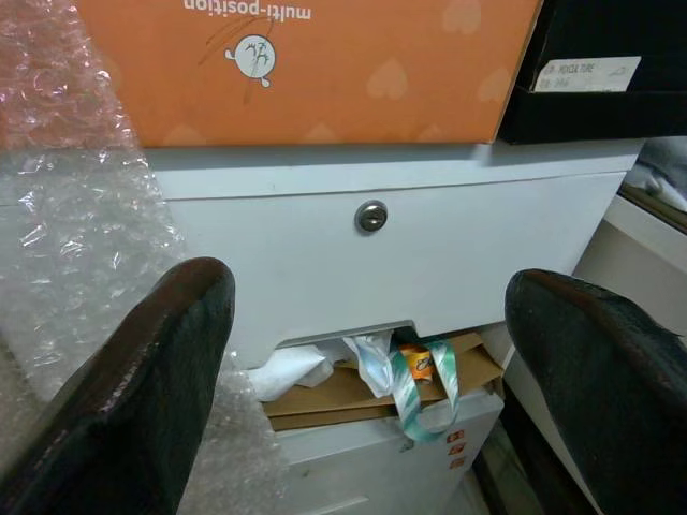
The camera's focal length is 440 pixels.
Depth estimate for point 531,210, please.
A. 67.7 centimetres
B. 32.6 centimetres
B. 32.6 centimetres
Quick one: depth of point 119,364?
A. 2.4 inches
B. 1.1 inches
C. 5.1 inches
A. 2.4 inches
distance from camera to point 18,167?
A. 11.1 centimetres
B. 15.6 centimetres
B. 15.6 centimetres
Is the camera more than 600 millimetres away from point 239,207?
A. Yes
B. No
B. No
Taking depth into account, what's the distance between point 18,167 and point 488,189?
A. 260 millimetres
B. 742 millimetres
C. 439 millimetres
A. 260 millimetres
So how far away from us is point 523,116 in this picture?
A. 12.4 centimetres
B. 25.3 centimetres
B. 25.3 centimetres
